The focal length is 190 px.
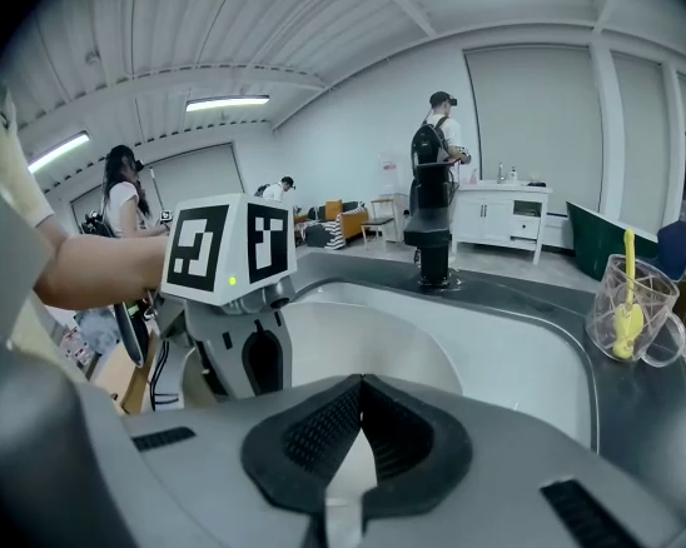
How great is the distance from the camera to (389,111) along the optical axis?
2245mm

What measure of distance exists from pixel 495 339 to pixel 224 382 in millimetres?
291

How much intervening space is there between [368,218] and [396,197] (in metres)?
0.817

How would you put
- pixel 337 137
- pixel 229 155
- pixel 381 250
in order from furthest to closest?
pixel 229 155, pixel 337 137, pixel 381 250

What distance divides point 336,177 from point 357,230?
1148mm

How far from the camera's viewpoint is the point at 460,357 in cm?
20.5

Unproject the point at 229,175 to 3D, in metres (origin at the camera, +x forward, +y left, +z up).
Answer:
(3.764, 2.576, 2.213)

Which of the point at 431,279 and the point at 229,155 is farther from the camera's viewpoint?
the point at 229,155

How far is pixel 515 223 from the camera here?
149.5cm

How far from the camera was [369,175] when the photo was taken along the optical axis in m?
2.918

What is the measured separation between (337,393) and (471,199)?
234.9 centimetres

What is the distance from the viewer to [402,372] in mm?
252

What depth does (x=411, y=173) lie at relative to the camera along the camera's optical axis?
2451 millimetres

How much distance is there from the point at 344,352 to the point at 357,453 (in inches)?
7.20

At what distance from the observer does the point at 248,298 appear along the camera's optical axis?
134 mm

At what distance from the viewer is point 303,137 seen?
347.8 cm

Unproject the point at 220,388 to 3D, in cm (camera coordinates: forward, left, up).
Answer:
(11.5, 9.2, -8.2)

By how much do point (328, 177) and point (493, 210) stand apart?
2909mm

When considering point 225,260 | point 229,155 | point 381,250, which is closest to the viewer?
point 225,260

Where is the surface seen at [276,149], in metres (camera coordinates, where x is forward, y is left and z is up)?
(4.082, 1.660, 2.998)

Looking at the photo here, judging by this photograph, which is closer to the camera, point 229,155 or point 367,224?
point 367,224

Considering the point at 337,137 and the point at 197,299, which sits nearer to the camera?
the point at 197,299

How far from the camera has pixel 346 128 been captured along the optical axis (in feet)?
9.205
